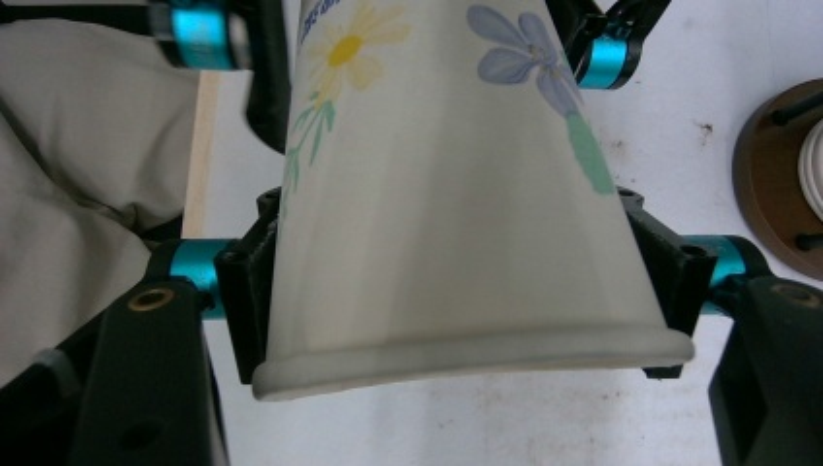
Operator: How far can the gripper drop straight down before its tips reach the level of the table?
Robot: 96 millimetres.
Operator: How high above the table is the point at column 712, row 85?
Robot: 0 millimetres.
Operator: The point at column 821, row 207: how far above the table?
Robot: 16 millimetres.
